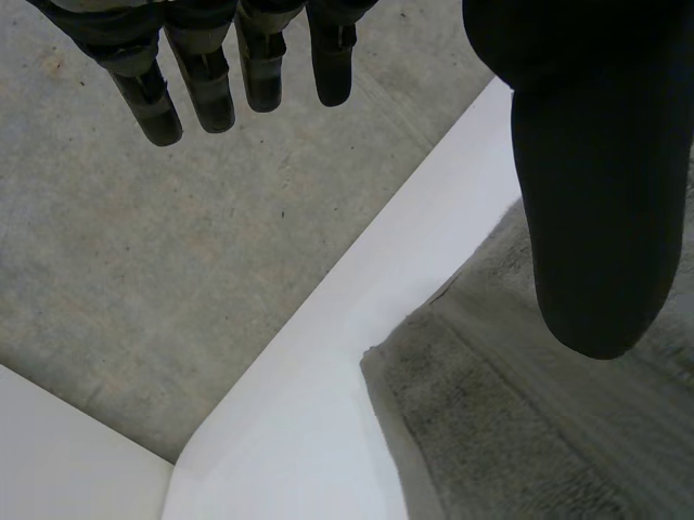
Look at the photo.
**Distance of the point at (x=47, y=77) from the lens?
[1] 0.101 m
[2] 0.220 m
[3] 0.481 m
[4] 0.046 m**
[3]

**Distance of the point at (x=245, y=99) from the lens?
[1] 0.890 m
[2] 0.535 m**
[2]

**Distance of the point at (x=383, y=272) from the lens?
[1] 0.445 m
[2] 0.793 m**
[1]

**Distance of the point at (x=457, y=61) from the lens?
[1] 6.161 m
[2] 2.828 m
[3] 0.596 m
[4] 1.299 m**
[3]

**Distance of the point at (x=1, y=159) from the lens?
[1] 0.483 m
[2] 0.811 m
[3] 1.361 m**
[1]

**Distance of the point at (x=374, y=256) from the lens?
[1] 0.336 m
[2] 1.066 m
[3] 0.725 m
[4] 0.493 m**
[4]

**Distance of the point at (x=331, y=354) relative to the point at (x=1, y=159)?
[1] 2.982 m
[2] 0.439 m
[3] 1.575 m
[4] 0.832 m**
[2]

